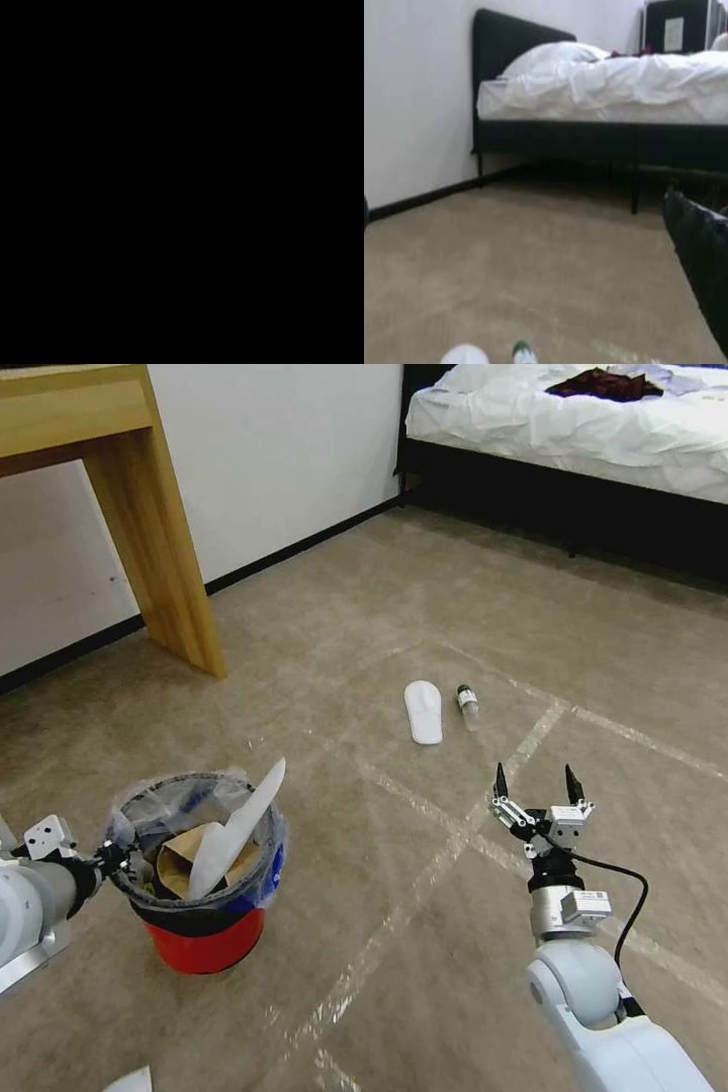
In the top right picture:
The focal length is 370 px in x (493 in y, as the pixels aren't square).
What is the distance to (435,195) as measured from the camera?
6.707ft

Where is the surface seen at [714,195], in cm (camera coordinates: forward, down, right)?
(203.2, 5.8, 85.4)

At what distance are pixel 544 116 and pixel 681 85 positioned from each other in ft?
2.25

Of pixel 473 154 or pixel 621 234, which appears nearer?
pixel 621 234

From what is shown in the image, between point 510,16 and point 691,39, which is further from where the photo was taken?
point 691,39

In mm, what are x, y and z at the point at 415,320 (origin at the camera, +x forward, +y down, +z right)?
(926, 281, -352)

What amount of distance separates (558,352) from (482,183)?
1.65 metres

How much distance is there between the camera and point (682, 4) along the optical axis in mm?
5036

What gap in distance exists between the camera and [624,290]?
1140 mm

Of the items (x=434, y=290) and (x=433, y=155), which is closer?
(x=434, y=290)

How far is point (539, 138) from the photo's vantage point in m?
2.11

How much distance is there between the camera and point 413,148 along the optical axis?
6.181ft

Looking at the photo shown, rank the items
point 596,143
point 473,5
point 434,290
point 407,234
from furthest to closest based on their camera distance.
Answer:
1. point 473,5
2. point 596,143
3. point 407,234
4. point 434,290

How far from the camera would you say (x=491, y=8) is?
2421 millimetres

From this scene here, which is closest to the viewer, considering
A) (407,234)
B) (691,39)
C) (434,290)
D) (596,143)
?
(434,290)

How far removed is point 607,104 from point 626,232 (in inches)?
20.29

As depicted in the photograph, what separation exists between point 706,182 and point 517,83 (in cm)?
112.2

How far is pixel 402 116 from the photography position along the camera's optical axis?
181.7 centimetres

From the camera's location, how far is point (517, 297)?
1.07 meters

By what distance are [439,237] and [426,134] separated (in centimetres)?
62.8

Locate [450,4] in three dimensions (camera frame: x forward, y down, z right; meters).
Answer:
(2.086, -0.767, -0.552)

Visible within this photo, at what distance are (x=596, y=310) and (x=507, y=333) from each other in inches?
10.63

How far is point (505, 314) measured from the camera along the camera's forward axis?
98.3 centimetres
